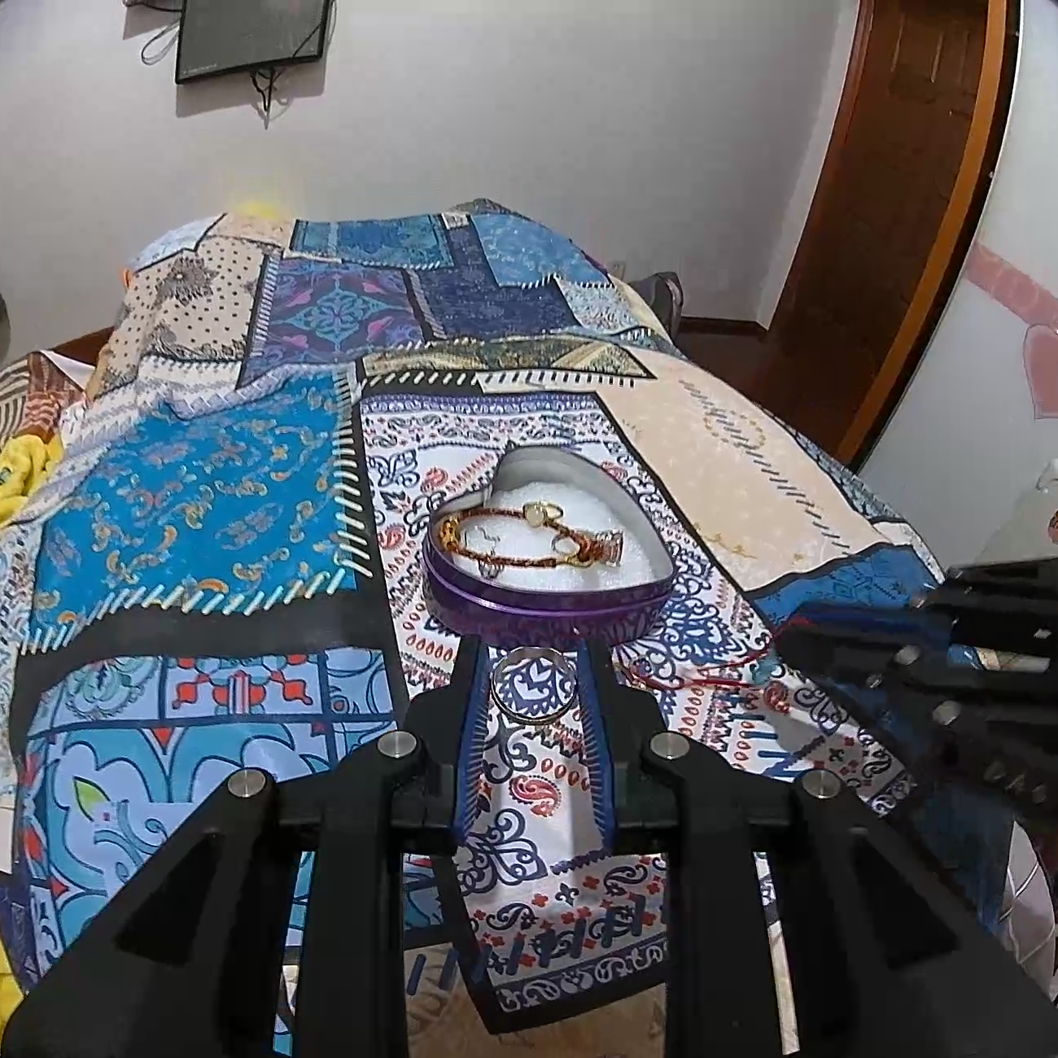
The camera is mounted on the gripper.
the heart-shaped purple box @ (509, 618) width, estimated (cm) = 9.9
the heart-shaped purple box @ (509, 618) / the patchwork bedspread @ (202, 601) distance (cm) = 13.9
